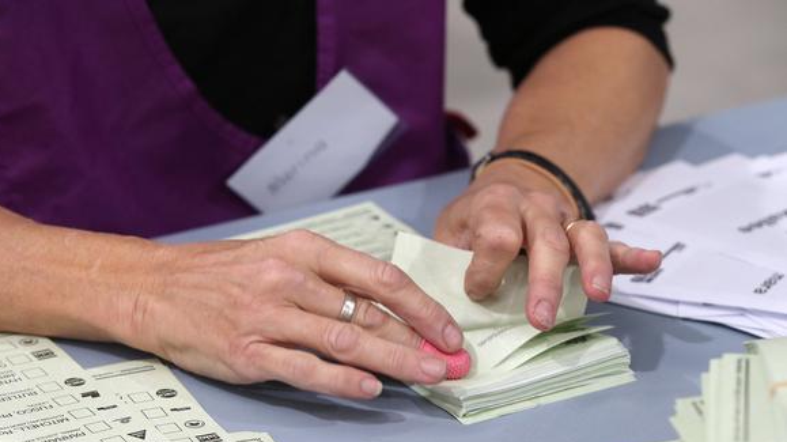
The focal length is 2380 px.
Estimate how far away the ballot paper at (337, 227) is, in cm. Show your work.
Edges: (234, 236), (391, 257)
True span ≈ 10.1 cm
Apparent span = √((391 − 234)² + (257 − 236)²) = 158 px
Distance from the camera = focal length × true span ÷ apparent span = 2380 × 10.1 ÷ 158 = 152.1 cm
